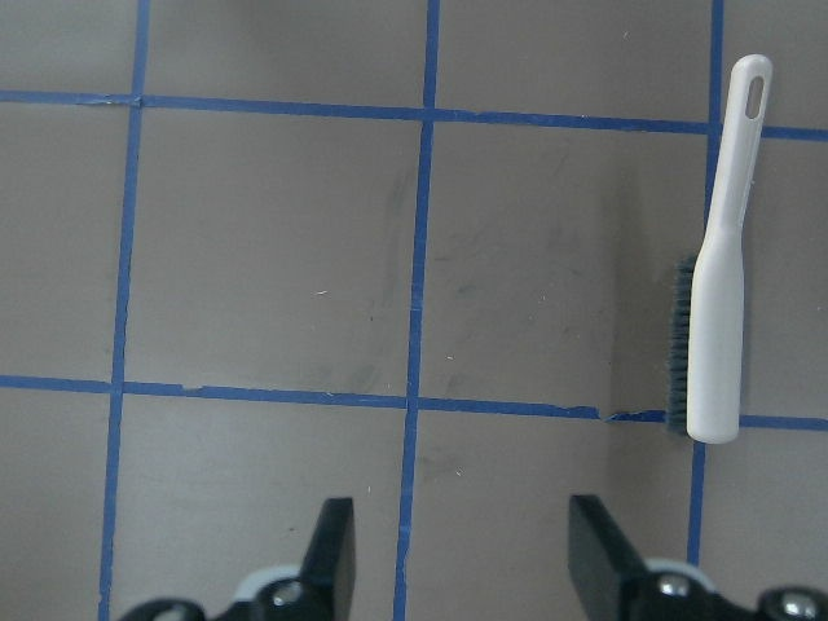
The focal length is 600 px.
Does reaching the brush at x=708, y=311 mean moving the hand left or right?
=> right
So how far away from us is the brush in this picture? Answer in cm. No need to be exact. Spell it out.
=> forty-three centimetres
